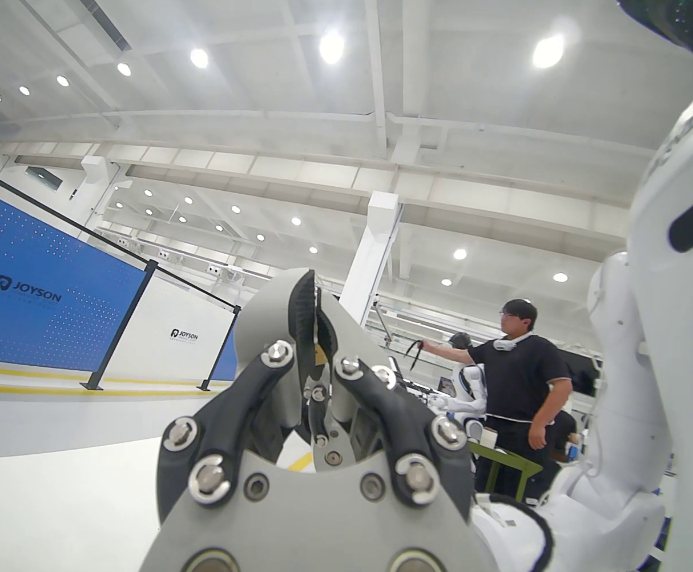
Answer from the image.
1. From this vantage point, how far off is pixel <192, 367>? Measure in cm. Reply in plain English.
Roughly 304 centimeters.
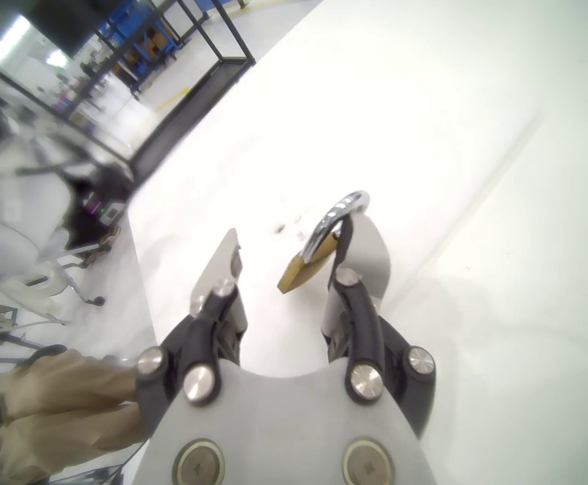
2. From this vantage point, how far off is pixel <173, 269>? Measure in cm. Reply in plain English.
Roughly 26 centimeters.
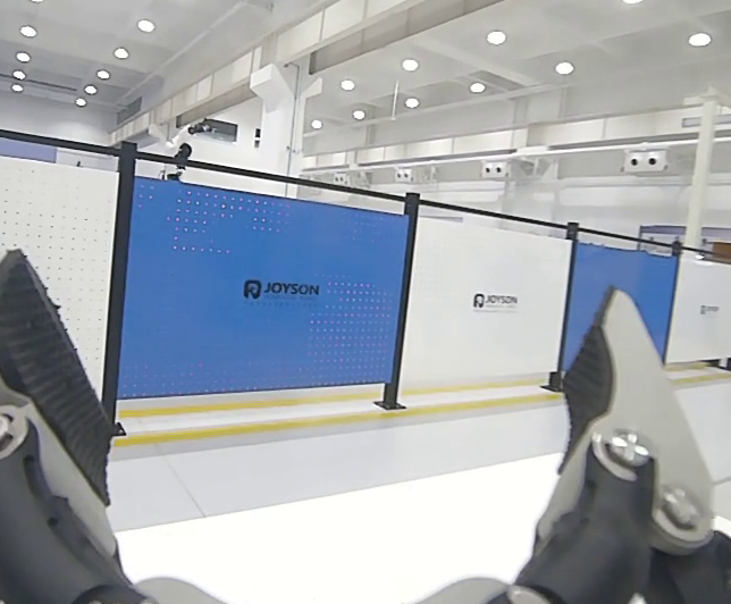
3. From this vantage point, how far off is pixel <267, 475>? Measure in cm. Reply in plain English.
Roughly 197 centimeters.
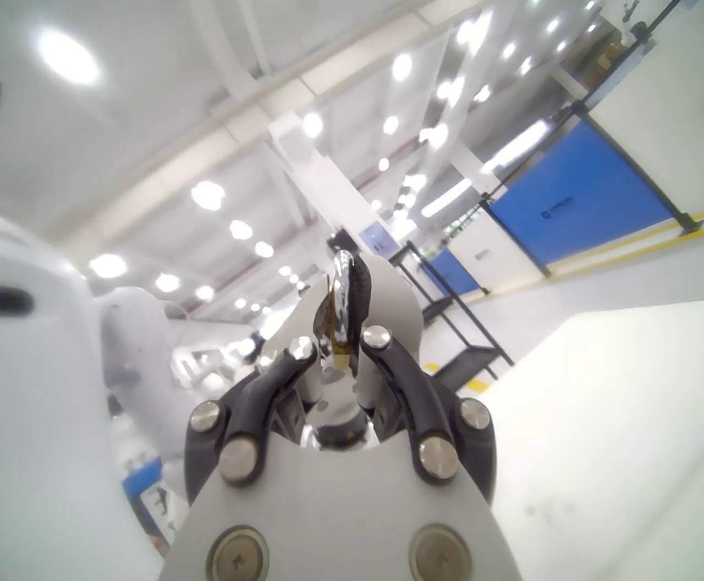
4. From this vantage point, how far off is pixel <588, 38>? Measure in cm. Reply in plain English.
Roughly 407 centimeters.
